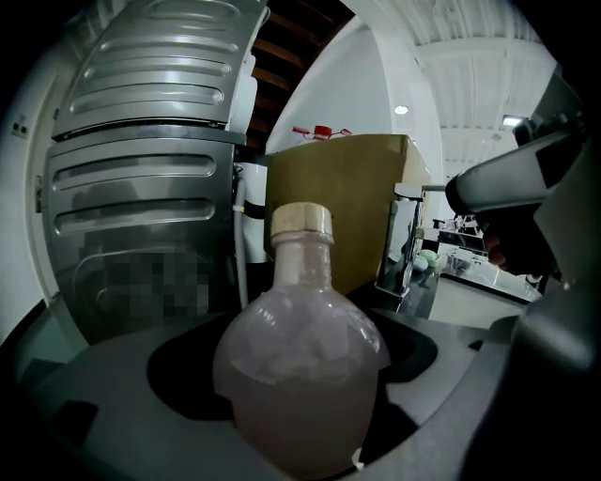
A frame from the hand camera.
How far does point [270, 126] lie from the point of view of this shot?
57.0 inches
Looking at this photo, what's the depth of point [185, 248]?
10.1 inches
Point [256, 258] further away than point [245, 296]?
yes
